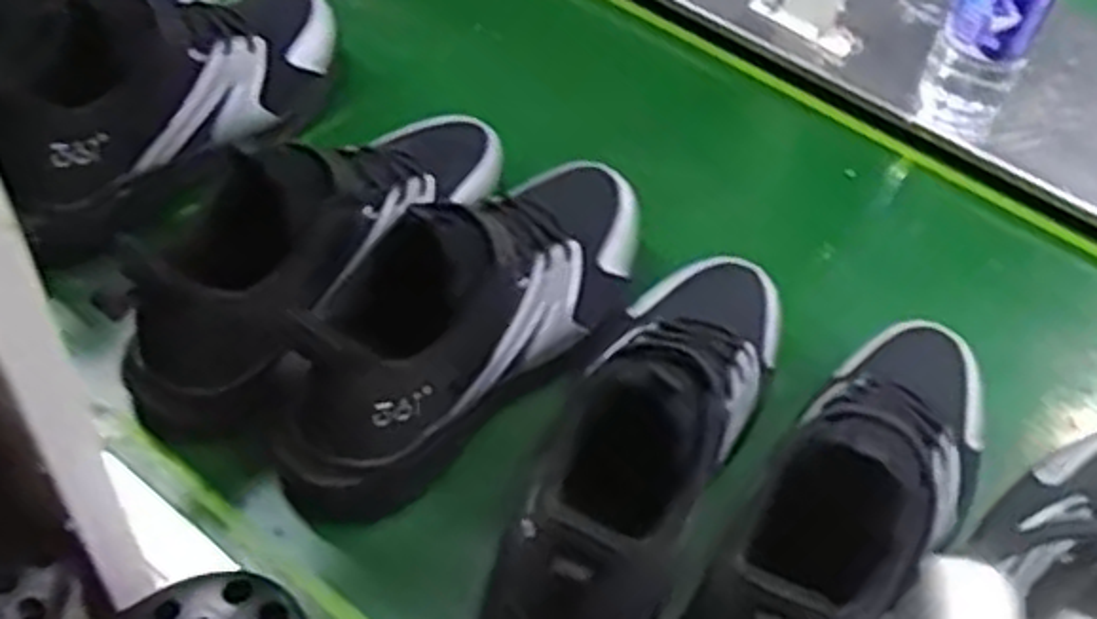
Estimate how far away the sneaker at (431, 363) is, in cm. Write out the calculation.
Edges: (277, 467), (624, 178)
Actual span across the view: about 25.8 cm
Span in the image = sqrt((624 - 277)^2 + (467 - 178)^2) = 452 px
Focal length: about 1070 px
Depth = focal length * actual span / span in the image = 1070 * 25.8 / 452 = 61.1 cm
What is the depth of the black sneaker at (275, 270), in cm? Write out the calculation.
Edges: (145, 421), (479, 119)
Actual span across the view: about 26.3 cm
Span in the image = sqrt((479 - 145)^2 + (421 - 119)^2) = 450 px
Depth = focal length * actual span / span in the image = 1070 * 26.3 / 450 = 62.5 cm
